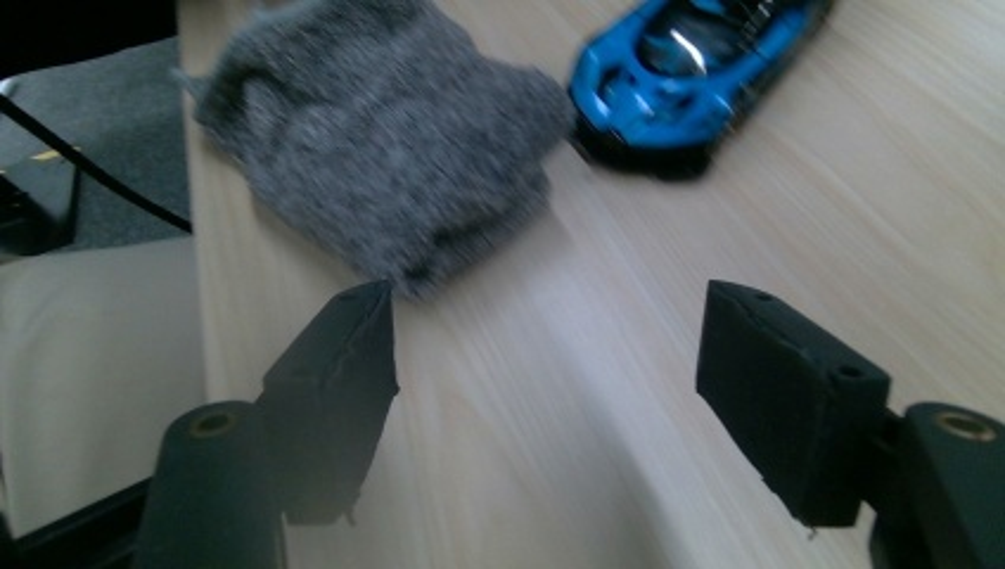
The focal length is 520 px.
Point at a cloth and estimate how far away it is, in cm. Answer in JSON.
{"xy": [378, 143], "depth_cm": 18.0}
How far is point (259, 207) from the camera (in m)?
0.21
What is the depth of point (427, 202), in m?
0.17
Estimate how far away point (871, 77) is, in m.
0.22
